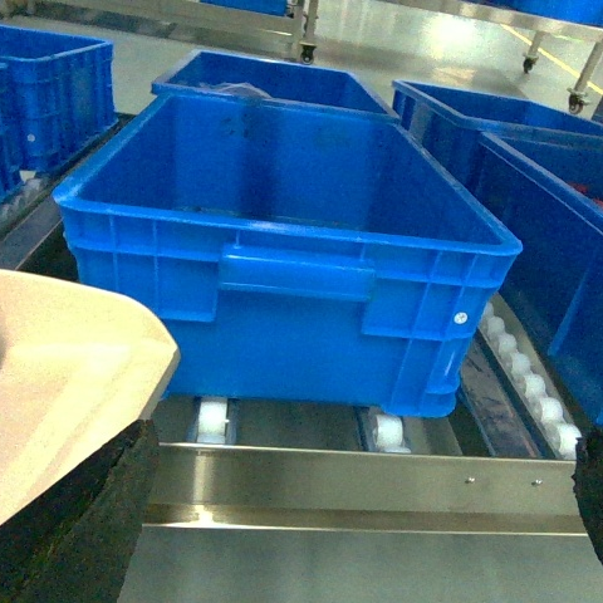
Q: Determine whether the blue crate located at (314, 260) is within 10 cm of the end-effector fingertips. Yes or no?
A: no
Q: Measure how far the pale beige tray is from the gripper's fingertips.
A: 22.7 cm
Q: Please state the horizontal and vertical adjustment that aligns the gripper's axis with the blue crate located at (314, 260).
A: left: 0.9 cm; down: 6.8 cm
